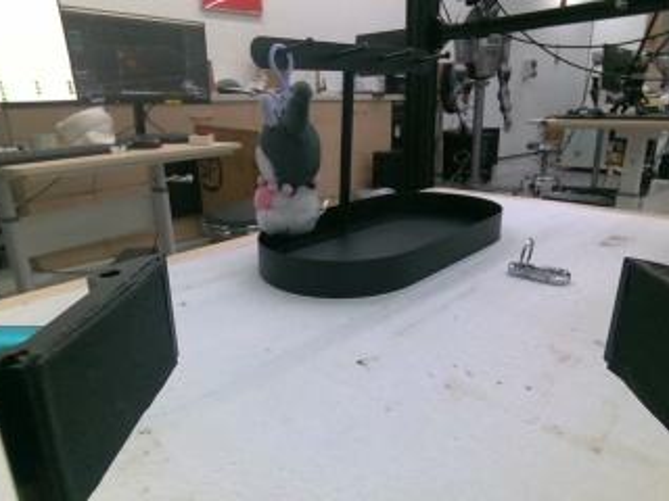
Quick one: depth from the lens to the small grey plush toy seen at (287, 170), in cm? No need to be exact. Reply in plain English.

The distance between the camera and the small grey plush toy seen at (287, 170) comes out to 38 cm.

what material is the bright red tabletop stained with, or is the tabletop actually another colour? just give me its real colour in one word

white

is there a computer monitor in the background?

yes, there are screens on the desk at the left.

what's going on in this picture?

a gripper is facing a white tabletop with a black oval stand that has a grey and white plush hanging from it and a metal clip lying nearby, with a lab-like room behind.

